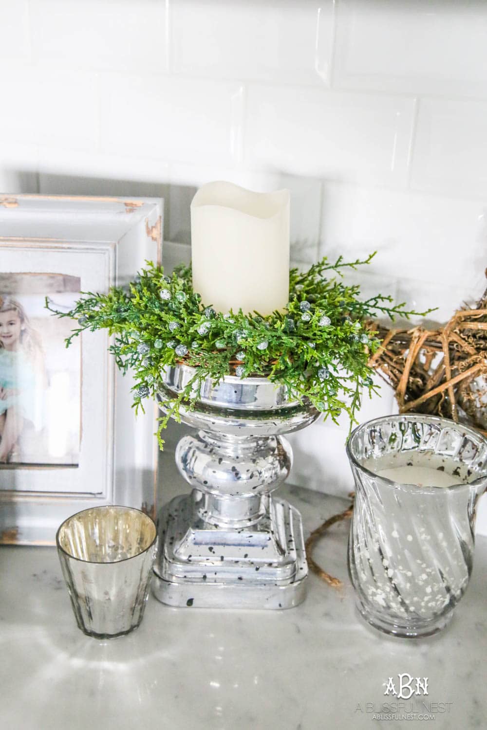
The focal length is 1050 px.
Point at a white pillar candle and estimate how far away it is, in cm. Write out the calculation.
Location: (239, 248)
Opposite edges: (229, 182), (251, 312)
Size in pixels = √((251 - 229)² + (312 - 182)²) = 132 px
Real size ≈ 9.3 cm
Distance = focal length · real size / size in pixels = 1050 · 9.3 / 132 = 74.0 cm
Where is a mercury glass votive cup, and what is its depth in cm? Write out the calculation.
Location: (107, 567)
Opposite edges: (107, 506), (107, 637)
Size in pixels = 637 - 506 = 131 px
Real size ≈ 9.3 cm
Distance = focal length · real size / size in pixels = 1050 · 9.3 / 131 = 74.5 cm
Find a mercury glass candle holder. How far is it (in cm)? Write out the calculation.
Location: (234, 499)
Opposite edges: (229, 606), (238, 378)
Size in pixels = √((238 - 229)² + (606 - 378)²) = 228 px
Real size ≈ 17.0 cm
Distance = focal length · real size / size in pixels = 1050 · 17.0 / 228 = 78.3 cm
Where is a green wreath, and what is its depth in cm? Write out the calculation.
Location: (239, 338)
Opposite edges: (46, 306), (428, 312)
Size in pixels = √((428 - 46)² + (312 - 306)²) = 382 px
Real size ≈ 26.6 cm
Distance = focal length · real size / size in pixels = 1050 · 26.6 / 382 = 73.1 cm
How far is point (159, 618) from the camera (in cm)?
76.6
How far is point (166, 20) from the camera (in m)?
0.834
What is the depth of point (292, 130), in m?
0.828
